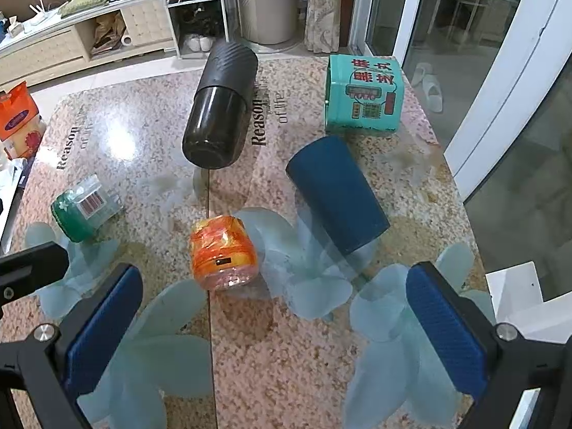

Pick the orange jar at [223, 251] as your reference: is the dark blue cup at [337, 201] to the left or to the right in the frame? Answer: Right.
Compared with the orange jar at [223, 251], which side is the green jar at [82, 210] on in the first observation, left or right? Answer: Left.
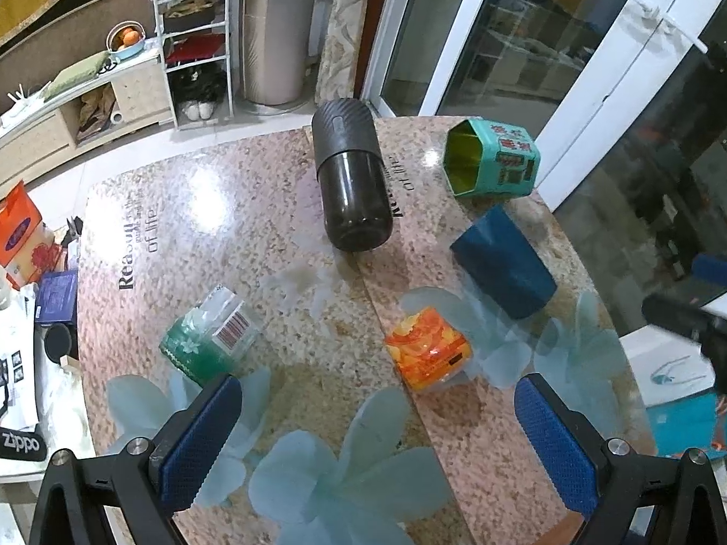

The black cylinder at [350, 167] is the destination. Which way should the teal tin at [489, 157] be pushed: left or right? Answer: Left.
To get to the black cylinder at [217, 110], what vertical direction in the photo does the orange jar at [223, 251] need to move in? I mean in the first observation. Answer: Up.
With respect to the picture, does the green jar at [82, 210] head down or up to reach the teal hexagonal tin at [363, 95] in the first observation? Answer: Up.
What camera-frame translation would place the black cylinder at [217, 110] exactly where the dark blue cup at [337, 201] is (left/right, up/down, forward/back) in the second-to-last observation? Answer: 0.133 metres to the right; 0.104 metres down; 0.056 metres back.
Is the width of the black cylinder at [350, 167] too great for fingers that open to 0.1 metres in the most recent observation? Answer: Nope.
